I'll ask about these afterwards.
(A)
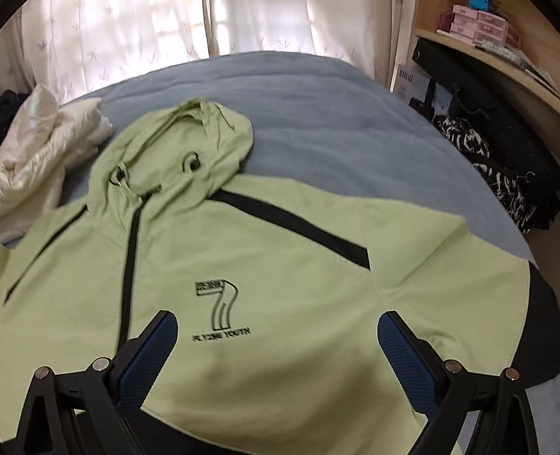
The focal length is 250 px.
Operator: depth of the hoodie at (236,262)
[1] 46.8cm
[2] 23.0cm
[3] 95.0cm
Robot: 2
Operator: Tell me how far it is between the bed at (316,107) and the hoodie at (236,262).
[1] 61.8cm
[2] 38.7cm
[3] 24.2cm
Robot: 2
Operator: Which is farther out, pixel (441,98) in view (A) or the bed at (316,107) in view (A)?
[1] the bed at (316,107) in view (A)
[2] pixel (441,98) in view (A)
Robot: 2
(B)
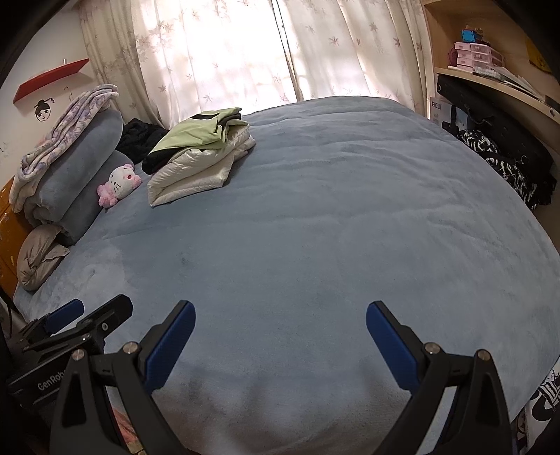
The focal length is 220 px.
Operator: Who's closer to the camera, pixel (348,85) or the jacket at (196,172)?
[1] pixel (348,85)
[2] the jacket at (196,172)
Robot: 2
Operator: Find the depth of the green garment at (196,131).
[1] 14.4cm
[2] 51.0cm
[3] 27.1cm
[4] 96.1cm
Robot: 2
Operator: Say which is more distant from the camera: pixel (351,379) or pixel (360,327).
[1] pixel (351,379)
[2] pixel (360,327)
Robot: 2
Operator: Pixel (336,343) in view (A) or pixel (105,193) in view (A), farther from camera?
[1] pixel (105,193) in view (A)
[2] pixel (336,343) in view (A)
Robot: 1
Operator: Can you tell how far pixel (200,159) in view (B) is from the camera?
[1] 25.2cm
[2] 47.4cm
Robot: 2
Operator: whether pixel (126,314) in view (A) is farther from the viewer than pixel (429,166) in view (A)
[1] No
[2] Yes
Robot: 1
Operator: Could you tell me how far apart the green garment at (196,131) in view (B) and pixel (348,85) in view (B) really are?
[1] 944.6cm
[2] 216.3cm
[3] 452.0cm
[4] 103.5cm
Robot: 4
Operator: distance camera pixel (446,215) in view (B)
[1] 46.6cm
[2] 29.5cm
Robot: 2
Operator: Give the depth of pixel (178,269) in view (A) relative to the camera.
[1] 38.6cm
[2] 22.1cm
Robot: 2
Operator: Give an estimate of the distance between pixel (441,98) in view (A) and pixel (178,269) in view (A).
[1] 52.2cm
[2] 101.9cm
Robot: 2
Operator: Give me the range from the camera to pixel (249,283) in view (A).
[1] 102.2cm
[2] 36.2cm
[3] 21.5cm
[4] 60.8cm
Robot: 3
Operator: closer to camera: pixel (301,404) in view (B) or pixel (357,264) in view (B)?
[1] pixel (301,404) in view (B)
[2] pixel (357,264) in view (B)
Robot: 1
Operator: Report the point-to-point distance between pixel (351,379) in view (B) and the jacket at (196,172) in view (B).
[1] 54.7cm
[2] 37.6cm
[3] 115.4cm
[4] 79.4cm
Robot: 1
